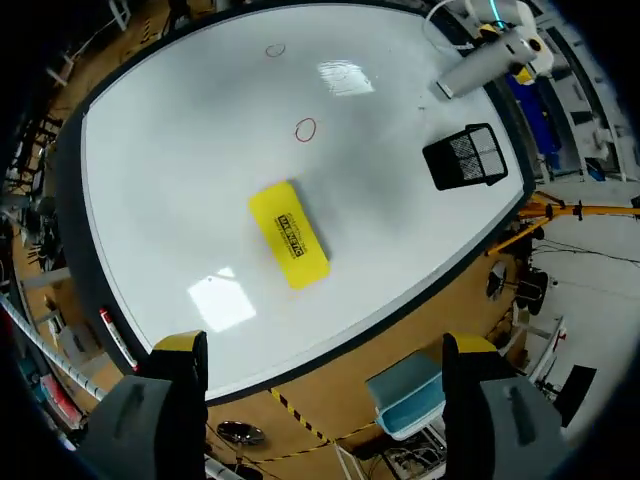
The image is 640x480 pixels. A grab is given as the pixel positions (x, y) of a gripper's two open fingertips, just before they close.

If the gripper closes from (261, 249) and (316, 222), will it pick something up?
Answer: Yes

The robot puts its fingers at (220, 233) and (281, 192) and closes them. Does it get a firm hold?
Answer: No

